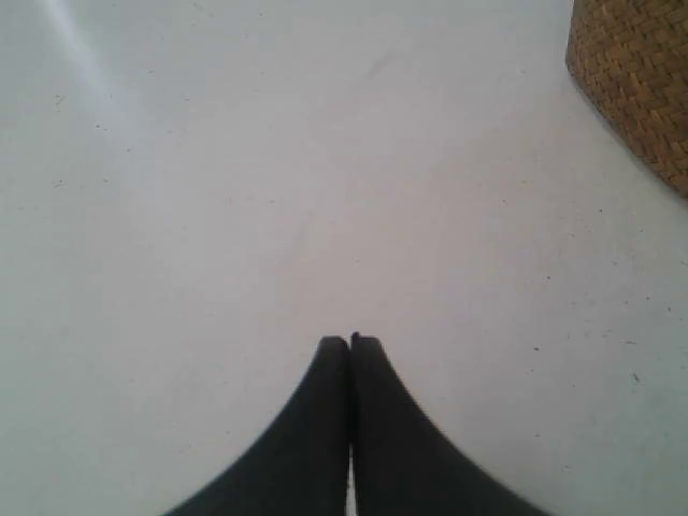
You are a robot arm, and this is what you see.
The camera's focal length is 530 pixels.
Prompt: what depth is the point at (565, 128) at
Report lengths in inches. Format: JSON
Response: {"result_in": 13.2}

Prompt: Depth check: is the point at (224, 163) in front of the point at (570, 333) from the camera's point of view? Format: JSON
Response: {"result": false}

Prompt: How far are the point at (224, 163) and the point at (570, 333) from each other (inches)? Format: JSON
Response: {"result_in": 9.4}

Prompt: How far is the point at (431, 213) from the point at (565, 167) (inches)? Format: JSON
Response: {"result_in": 3.4}

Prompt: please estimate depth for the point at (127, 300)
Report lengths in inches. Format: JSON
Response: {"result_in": 11.8}

